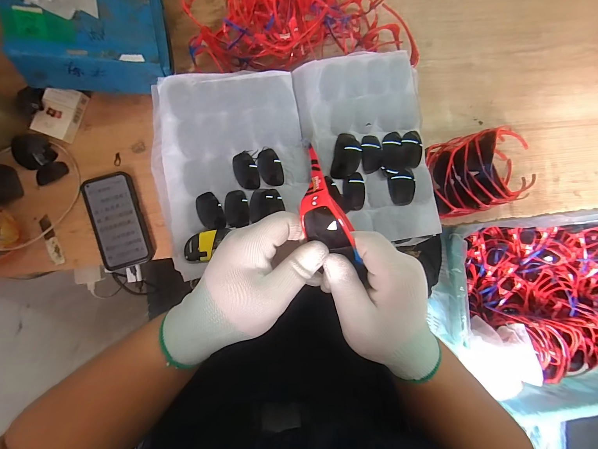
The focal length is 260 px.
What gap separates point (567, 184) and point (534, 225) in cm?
10.1

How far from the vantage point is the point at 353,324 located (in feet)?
0.658

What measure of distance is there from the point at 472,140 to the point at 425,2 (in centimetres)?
31.8

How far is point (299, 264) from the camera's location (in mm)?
206

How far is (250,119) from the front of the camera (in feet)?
1.260

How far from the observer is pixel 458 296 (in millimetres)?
572

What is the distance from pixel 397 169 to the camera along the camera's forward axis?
41.7 cm

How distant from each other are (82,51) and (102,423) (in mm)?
455

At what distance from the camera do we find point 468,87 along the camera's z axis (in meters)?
0.551

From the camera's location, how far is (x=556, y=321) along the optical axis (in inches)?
27.94

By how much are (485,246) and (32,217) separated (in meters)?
1.024

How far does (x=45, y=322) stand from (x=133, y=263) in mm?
369

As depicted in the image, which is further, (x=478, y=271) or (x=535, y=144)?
(x=478, y=271)

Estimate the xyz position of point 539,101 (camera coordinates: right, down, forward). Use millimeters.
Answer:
(502, -256, 552)

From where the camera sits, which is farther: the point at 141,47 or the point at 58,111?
the point at 58,111

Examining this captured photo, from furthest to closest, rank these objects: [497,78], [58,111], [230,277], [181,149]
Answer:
1. [497,78]
2. [58,111]
3. [181,149]
4. [230,277]

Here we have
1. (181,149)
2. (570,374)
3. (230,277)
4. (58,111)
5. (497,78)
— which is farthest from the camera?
(570,374)

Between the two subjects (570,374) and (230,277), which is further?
(570,374)

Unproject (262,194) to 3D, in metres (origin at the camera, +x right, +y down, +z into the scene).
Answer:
(-0.052, -0.042, 0.382)

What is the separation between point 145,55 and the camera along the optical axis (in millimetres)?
399

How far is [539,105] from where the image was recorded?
554mm

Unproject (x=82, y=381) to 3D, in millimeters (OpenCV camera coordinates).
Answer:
(-184, 133, 226)

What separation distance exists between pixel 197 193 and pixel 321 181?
9.00 inches
